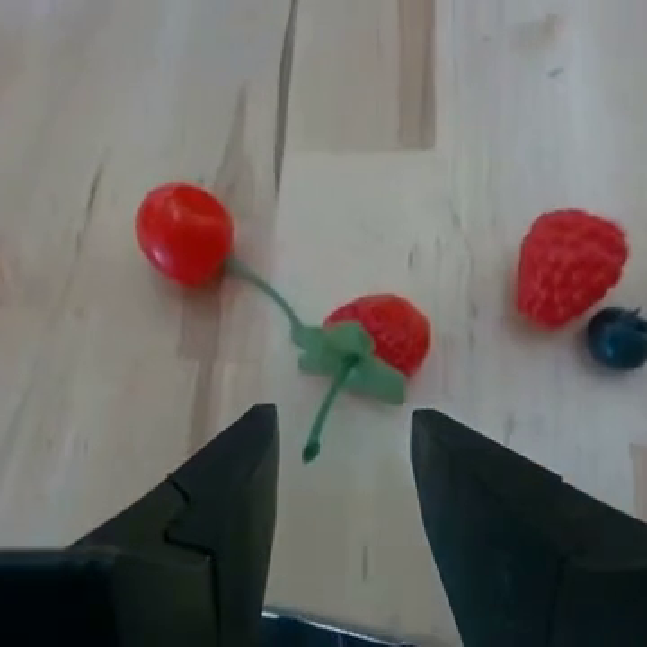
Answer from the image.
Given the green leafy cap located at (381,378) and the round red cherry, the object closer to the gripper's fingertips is the green leafy cap.
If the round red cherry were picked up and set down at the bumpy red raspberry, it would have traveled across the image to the right.
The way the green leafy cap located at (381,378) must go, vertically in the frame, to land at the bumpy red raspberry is up.
